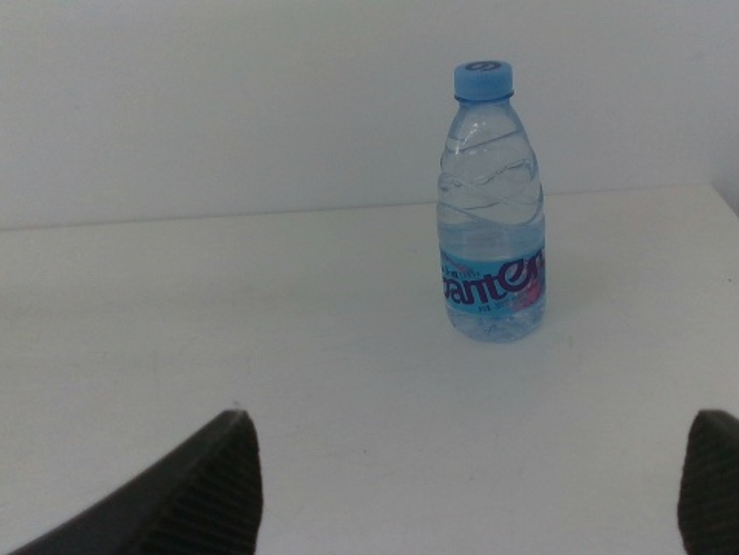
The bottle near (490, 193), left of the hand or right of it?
right
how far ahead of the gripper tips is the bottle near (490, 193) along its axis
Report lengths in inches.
11.1
